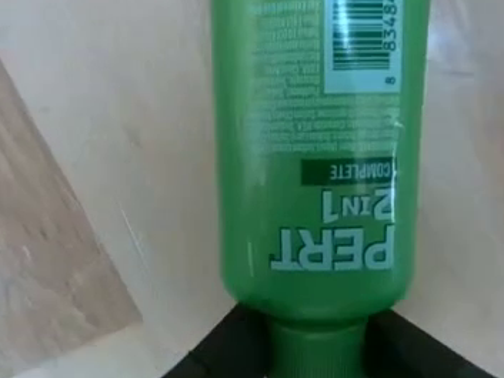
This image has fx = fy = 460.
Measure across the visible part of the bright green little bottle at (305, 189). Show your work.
Actual size ≈ 3.6 cm
Endpoints: (220, 189), (417, 189)
Size in the image = 417 - 220 = 197 px
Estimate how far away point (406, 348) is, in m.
0.08
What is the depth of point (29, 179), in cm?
11.3
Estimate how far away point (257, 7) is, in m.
0.07
